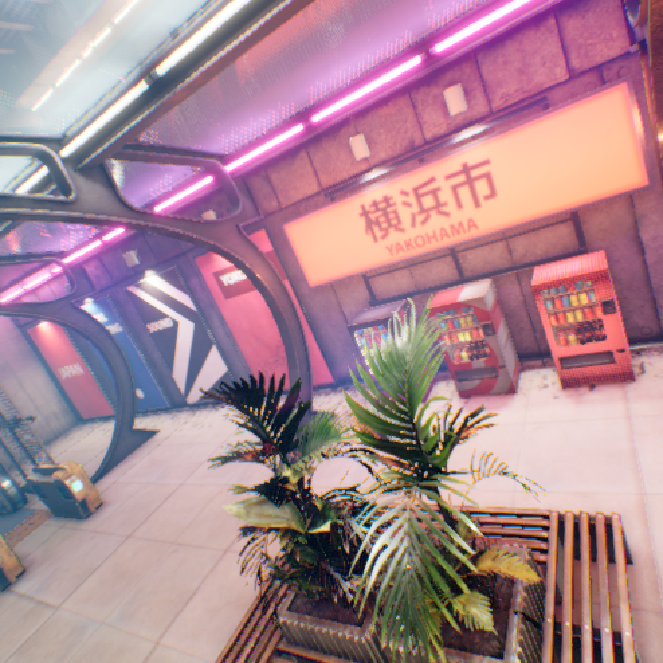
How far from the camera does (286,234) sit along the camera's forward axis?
9.74 meters

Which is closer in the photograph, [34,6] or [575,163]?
[575,163]

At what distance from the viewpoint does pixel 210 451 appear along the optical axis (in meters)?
11.3

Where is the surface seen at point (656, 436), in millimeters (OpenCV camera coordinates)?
(4445, 1423, 5812)

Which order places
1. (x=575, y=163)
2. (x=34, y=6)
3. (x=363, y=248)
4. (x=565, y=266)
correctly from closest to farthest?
1. (x=575, y=163)
2. (x=565, y=266)
3. (x=363, y=248)
4. (x=34, y=6)

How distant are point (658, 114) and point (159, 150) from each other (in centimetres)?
742

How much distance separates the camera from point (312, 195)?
932cm

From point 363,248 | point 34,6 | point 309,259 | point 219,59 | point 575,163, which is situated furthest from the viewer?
point 34,6

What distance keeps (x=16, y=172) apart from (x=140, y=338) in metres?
14.5

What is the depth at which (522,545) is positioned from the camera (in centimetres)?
421

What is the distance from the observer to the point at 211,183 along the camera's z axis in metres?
9.20

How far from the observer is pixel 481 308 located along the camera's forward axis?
760 centimetres

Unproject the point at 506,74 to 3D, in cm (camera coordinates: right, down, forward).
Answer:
(284, -417, 669)

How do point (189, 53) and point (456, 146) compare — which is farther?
point (456, 146)

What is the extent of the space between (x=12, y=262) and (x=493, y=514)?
1302 centimetres

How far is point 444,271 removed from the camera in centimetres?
872

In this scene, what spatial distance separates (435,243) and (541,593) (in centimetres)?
586

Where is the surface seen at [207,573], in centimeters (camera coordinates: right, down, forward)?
(-198, 387, 715)

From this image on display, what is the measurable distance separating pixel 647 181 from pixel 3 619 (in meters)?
13.4

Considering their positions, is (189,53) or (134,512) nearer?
(189,53)

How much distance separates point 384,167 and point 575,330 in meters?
4.62

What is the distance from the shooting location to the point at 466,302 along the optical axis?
7.68 metres

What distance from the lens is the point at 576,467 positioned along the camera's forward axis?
233 inches
